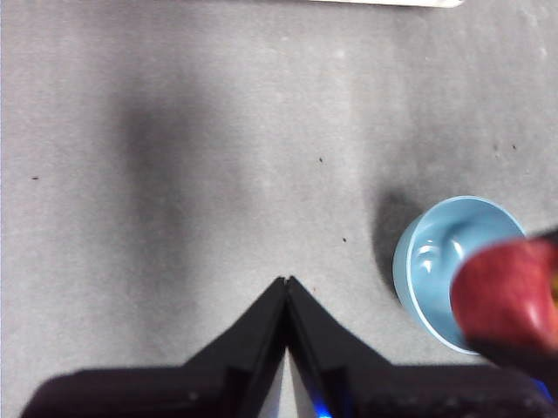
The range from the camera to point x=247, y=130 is 0.333 m.
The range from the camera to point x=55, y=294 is 0.272 m.
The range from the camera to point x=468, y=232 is 0.353 m.
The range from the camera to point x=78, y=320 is 0.273 m.
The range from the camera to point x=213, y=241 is 0.308 m.
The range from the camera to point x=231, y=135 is 0.328 m.
